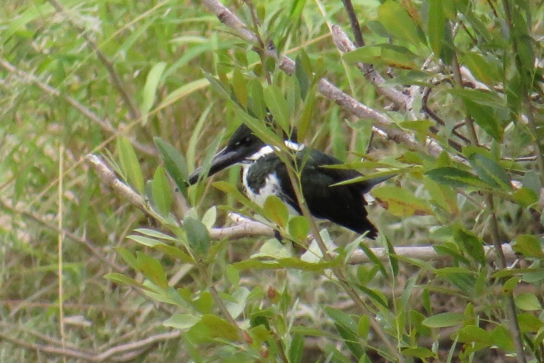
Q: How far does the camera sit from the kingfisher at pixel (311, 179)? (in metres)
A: 1.415 metres
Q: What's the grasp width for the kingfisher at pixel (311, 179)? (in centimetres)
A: 7.3 centimetres
